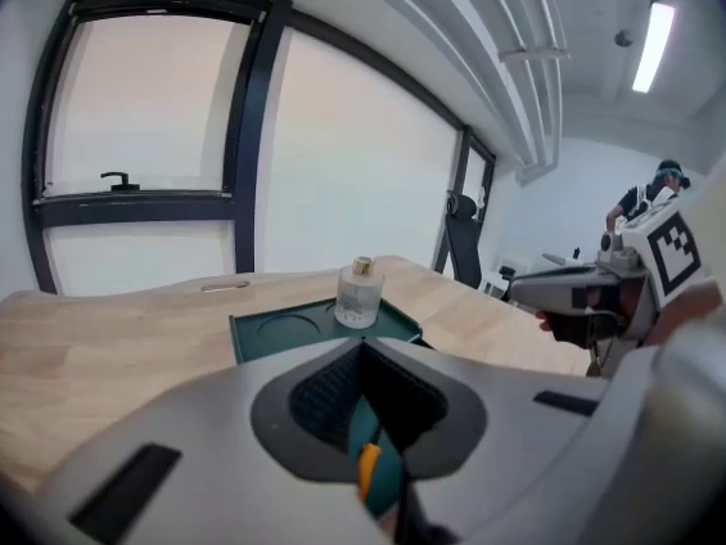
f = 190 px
[INFO] camera-to-bottle at pixel (359, 283) distance: 0.248 meters
[INFO] gripper opening for the bottle at pixel (359, 283): 0.057 meters
[INFO] approx. length of the bottle at pixel (359, 283): 0.097 meters
